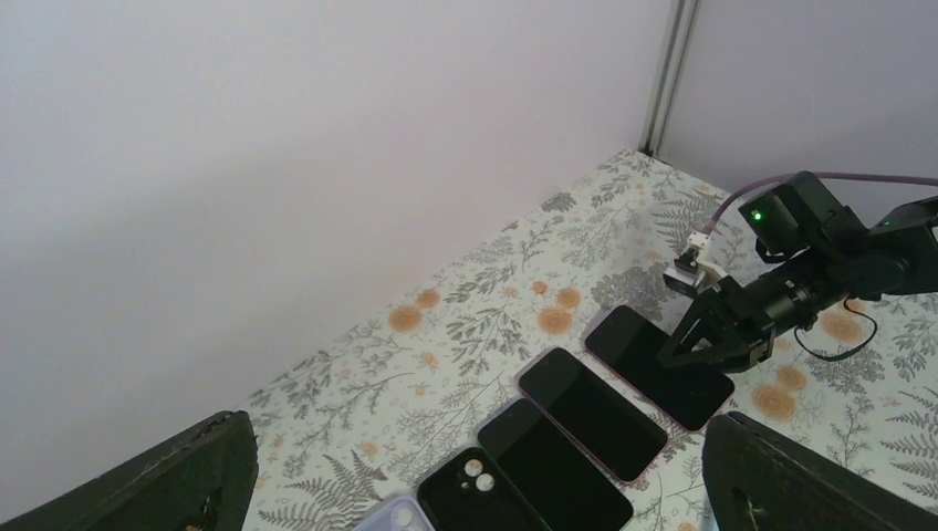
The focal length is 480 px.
Find the depth of the magenta phone seen at x=604, y=423.
[1] 803 millimetres
[2] 472 millimetres
[3] 278 millimetres
[2] 472 millimetres
Lateral shift needed to align the end effector with the magenta phone seen at x=604, y=423?
[1] right 126 millimetres
[2] left 126 millimetres
[1] right 126 millimetres
